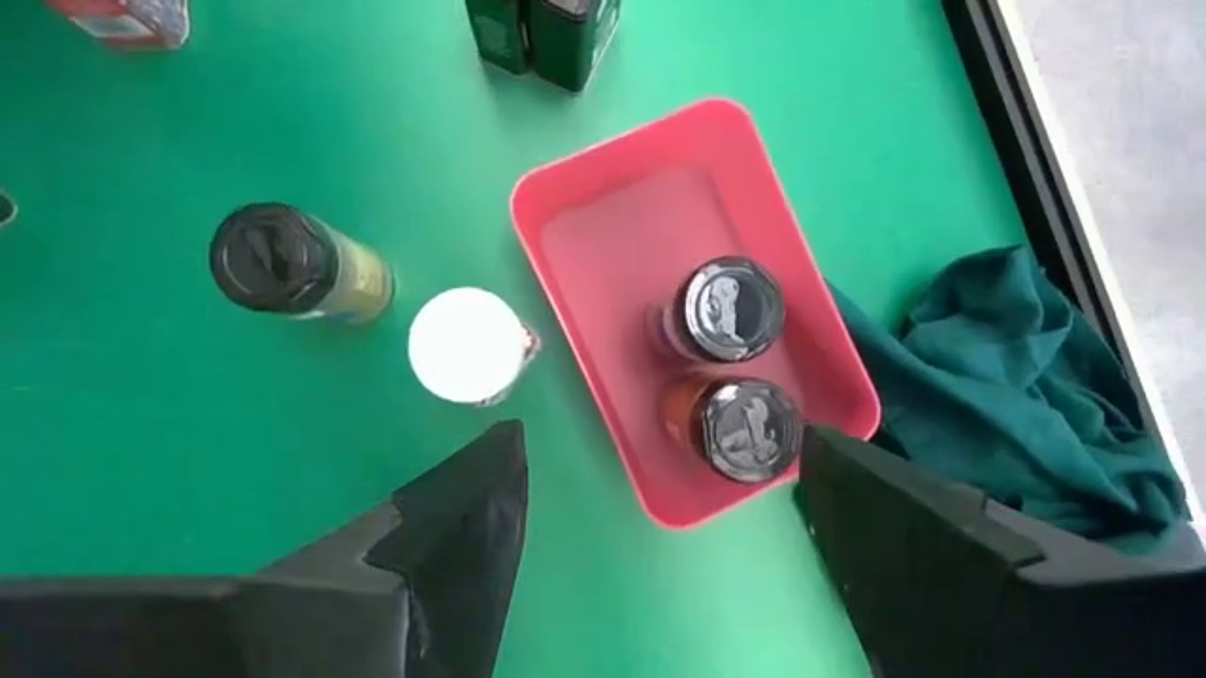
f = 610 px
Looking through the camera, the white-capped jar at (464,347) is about 245 millimeters away.
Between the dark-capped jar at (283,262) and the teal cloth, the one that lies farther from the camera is the teal cloth.
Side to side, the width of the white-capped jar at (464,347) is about 47 millimeters.
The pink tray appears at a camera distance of 360 millimeters.
